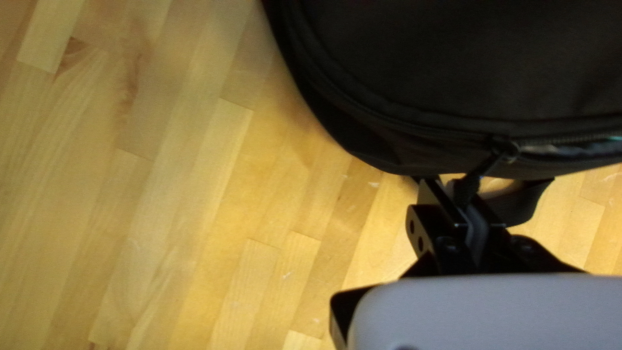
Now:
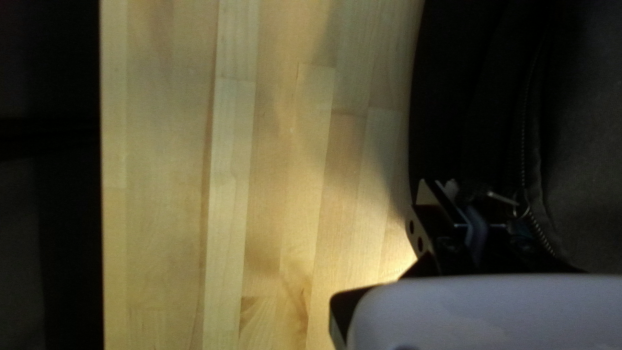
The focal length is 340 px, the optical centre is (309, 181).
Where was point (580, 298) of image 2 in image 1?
on the gripper
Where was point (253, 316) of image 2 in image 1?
[76, 61]
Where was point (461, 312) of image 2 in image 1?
on the gripper
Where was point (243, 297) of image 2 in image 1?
[72, 35]
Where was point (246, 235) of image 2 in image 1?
out of view
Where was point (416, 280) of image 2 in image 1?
on the gripper
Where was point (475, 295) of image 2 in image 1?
on the gripper
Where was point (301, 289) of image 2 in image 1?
[140, 50]
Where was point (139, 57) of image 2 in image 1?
out of view
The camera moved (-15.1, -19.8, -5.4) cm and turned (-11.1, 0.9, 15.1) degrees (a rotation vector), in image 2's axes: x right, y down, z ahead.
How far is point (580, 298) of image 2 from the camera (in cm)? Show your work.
Match in image 1: it moves with the camera, so can't triangulate
Depth by eye ≈ 7.5 cm
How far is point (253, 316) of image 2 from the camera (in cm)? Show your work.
Match in image 1: (76, 61)
Lens distortion: small
With the camera's turn undone = (76, 61) rotated by (11.1, -0.9, -15.1) degrees = (16, 54)
Disparity in y = 54 - 316 = -262 px
Pixels from centre = 54 - 181 = -127 px
Depth = (focal length · move down - pixels from centre · move ahead) / disparity = (340 · (-19.8) - (-127) · (-5.4)) / (-262) = (-6732 - 685.8) / (-262) = -7417.8 / (-262) = 28.3 cm
